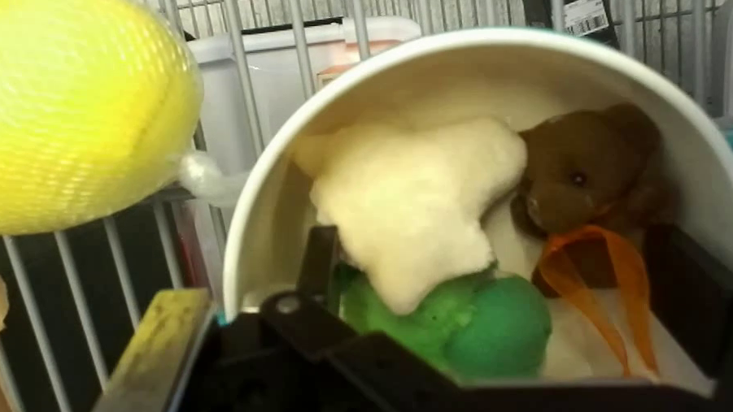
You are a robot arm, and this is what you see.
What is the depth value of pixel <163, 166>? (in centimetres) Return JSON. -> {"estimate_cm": 17}
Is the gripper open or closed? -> Open
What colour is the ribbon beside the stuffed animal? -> Orange
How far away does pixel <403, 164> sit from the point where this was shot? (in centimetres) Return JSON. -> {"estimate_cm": 16}
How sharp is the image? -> The image is somewhat soft and grainy, with fine details blurred.
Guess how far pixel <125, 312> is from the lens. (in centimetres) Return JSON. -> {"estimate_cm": 24}
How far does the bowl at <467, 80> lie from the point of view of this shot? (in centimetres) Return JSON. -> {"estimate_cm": 16}
